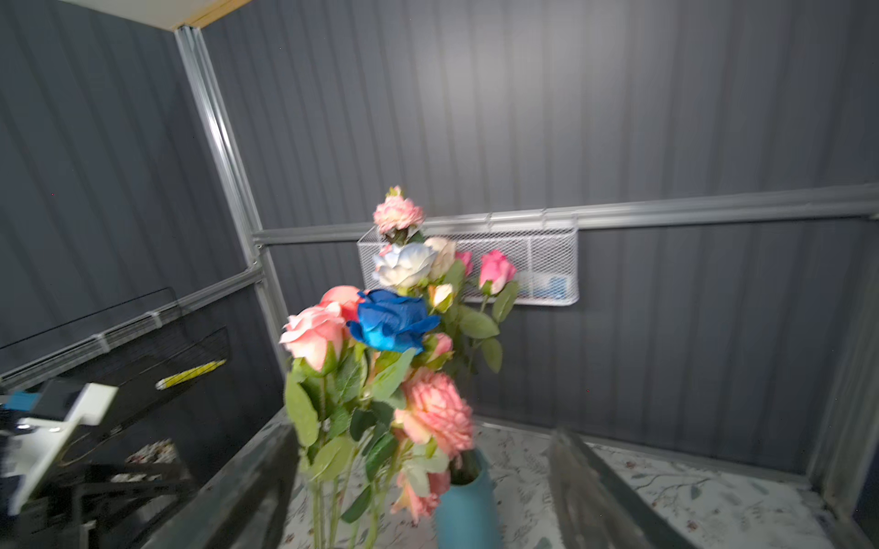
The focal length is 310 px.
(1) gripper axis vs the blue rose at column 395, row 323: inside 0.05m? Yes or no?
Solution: no
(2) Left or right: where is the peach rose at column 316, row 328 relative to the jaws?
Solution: left
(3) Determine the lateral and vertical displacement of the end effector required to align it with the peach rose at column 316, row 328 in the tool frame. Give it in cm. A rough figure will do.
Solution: 10cm left, 8cm down
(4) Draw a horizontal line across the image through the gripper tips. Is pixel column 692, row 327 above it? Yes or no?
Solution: yes
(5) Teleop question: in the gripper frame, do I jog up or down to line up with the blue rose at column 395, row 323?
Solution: down
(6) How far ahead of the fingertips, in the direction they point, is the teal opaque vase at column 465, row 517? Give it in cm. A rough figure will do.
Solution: 15cm
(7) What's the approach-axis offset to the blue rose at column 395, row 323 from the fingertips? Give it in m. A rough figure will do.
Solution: 0.14m
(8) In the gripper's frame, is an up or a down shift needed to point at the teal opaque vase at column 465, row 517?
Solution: down
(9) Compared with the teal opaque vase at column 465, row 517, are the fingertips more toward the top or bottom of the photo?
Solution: top
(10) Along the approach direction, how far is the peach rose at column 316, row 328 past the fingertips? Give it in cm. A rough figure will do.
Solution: 17cm
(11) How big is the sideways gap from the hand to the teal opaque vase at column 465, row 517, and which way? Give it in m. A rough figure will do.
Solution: 0.05m right
